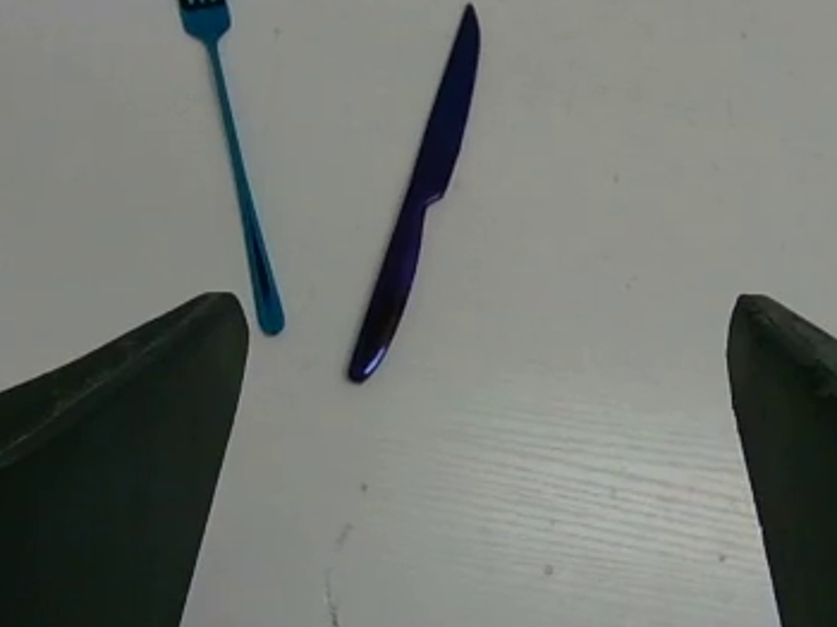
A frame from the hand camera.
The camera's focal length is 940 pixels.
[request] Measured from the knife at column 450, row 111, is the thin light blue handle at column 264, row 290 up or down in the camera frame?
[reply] down
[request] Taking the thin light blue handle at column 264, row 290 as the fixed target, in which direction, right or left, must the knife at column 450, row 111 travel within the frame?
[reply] left
